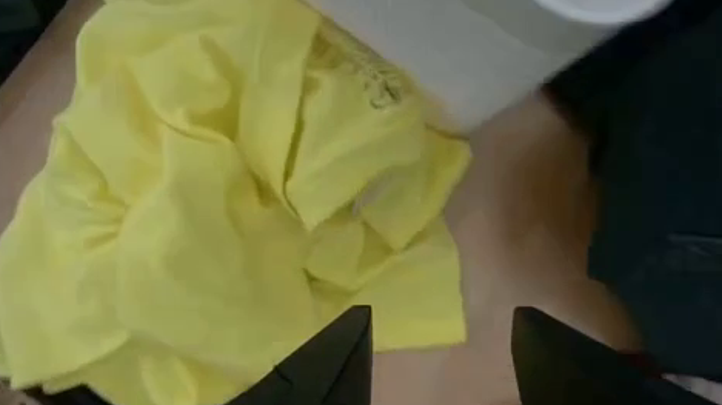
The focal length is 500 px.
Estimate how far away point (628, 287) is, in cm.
24.3
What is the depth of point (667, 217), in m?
0.23
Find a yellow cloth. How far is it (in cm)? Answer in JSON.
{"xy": [233, 200], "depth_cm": 25.4}
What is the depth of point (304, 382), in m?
0.07
